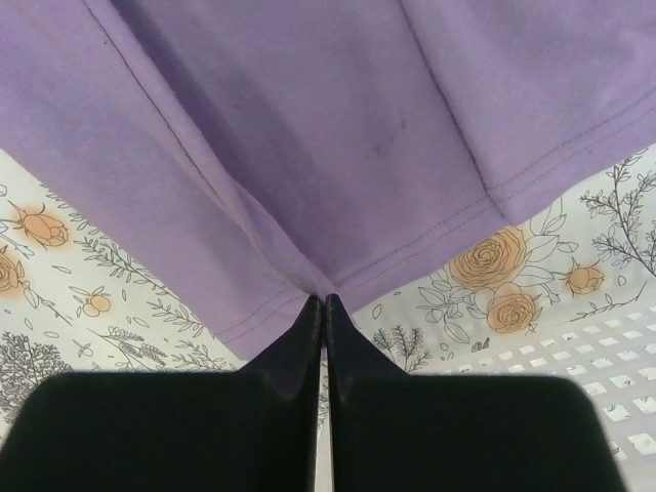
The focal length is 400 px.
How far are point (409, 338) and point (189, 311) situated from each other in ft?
0.390

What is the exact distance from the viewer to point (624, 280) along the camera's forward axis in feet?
0.677

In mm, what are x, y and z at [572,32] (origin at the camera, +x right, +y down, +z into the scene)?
(92, -82, 149)

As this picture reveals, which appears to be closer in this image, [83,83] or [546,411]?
[546,411]

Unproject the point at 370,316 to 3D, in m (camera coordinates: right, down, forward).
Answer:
(0.022, 0.035, 0.214)

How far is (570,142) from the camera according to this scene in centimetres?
16.6

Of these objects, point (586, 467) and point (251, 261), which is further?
point (251, 261)

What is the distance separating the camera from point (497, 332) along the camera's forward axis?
22.1 cm

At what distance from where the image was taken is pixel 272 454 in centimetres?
4.4

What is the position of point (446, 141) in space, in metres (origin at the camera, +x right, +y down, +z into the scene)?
(0.050, -0.046, 0.169)

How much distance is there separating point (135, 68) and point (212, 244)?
0.252 ft

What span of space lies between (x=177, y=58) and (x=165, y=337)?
0.140 m

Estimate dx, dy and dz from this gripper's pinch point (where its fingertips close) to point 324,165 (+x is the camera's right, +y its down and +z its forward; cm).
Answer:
(0.0, -5.5, 2.3)

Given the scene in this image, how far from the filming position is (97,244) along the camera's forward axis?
0.188 meters

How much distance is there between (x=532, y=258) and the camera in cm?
19.9

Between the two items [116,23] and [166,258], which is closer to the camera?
[116,23]

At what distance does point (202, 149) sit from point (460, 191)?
0.112 metres

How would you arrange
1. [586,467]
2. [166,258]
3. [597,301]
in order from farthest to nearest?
1. [597,301]
2. [166,258]
3. [586,467]

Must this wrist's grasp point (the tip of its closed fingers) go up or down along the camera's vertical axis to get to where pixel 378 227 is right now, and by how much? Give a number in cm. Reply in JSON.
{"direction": "up", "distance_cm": 3.0}

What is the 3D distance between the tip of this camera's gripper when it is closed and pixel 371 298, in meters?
0.059

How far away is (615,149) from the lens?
0.169 metres

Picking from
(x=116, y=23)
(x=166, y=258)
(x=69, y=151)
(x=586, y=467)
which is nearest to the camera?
(x=586, y=467)

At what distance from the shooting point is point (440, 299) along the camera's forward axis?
0.209m

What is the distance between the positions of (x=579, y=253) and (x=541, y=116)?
0.076 meters

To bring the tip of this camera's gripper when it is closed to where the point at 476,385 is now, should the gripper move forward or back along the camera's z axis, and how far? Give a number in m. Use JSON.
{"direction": "back", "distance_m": 0.116}

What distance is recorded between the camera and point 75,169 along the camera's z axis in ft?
0.537

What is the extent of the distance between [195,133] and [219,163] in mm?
15
